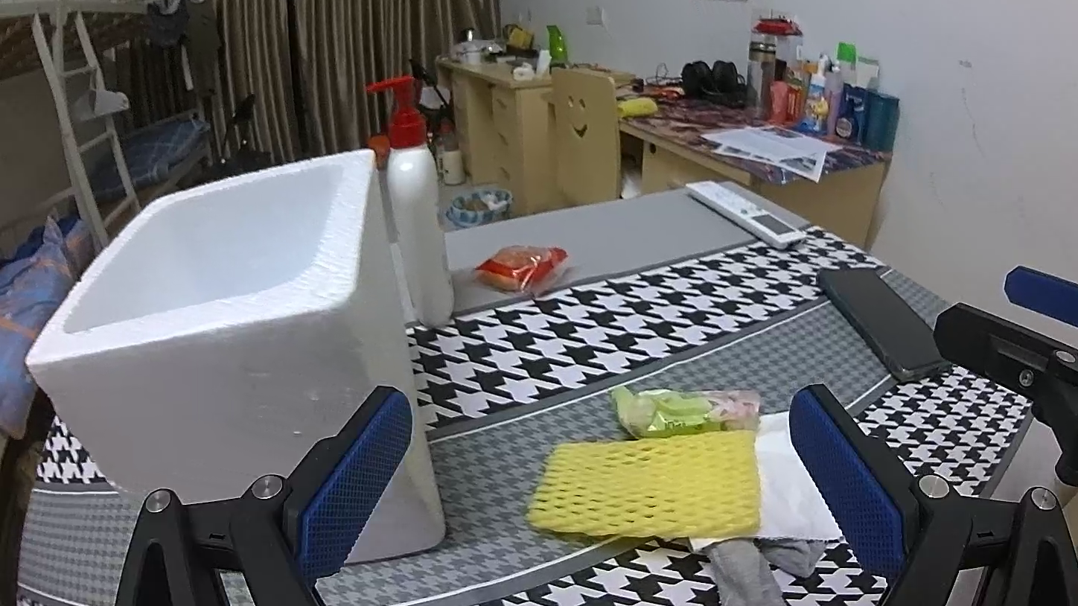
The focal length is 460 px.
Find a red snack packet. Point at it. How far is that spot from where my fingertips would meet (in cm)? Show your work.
Where the fingertips would meet: at (598, 374), depth ≈ 13.1 cm
Red snack packet: at (514, 269), depth ≈ 40.9 cm
Forward = object depth - fingertip depth = 40.9 - 13.1 = 27.8 cm
Right of the fingertips ≈ -7.6 cm
Down from the fingertips ≈ -2.2 cm
Distance = √(forward² + right² + down²) = √(27.8² + (-7.6)² + (-2.2)²) = 28.9 cm
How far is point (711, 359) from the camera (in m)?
0.339
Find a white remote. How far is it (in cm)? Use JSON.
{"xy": [713, 195], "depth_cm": 59.3}
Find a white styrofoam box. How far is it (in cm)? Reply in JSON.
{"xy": [242, 316], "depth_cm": 10.8}
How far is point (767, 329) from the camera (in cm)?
37.1
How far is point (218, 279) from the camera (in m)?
0.224
